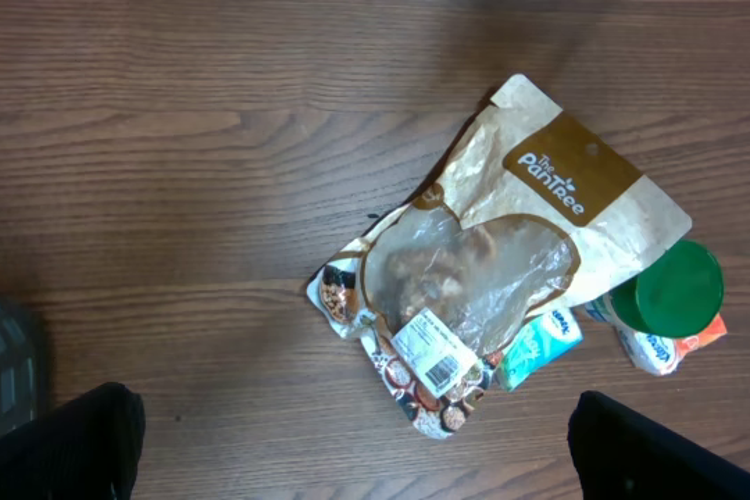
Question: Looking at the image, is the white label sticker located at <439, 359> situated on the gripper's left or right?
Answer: Right, as far as I can tell.

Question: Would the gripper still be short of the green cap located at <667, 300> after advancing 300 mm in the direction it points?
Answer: No

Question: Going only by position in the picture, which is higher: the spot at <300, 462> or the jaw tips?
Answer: In the picture, the jaw tips appear higher than the spot at <300, 462>.

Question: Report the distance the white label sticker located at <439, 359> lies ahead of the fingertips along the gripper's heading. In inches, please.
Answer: 6.3 in or so.

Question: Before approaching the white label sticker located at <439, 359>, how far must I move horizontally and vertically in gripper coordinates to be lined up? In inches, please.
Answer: Move 2.2 in to the right and 4.7 in down.

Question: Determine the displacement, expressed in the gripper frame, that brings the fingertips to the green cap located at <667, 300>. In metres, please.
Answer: In the gripper frame, the offset from the fingertips to the green cap located at <667, 300> is 0.202 m to the right, 0.083 m down and 0.174 m forward.

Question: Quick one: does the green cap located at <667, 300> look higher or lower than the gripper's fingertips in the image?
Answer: The green cap located at <667, 300> is higher in the image.

